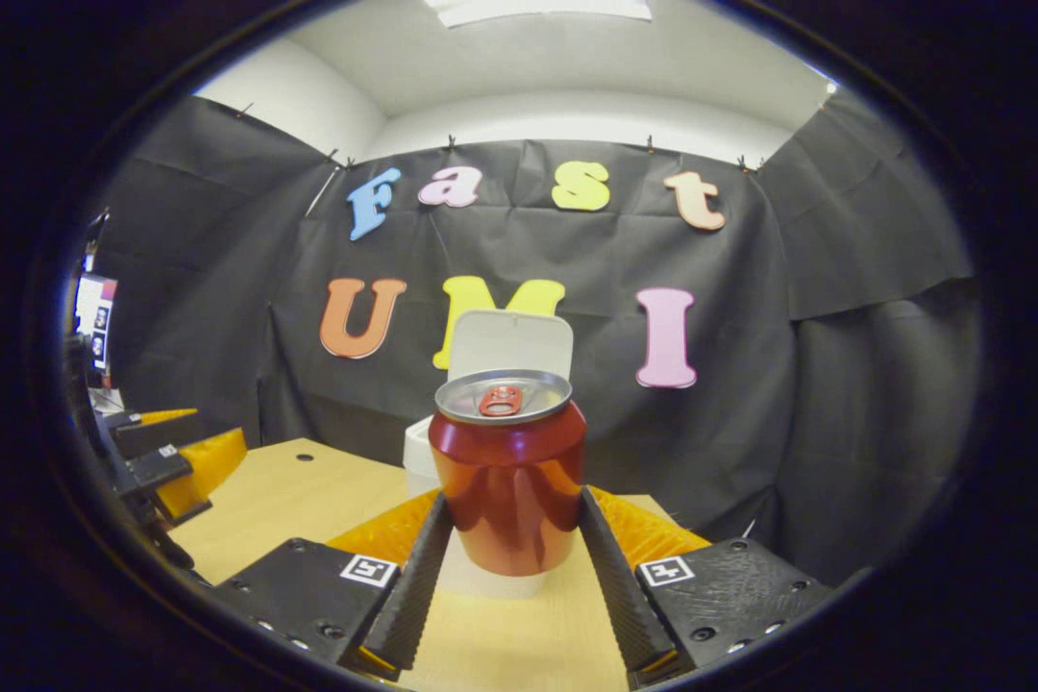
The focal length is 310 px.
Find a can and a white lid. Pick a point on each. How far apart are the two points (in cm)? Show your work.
Can: pixel (506, 429), depth ≈ 9.6 cm
White lid: pixel (503, 339), depth ≈ 48.5 cm
Offset in the image plane ≈ 6.2 cm
Depth offset = 48.5 - 9.6 = 38.9 cm
Total distance = √(offset in the image plane² + depth offset²) = √(6.2² + 38.9²) = 39.4 cm
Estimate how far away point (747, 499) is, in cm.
62.4
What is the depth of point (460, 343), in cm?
48.2
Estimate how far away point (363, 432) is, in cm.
84.2
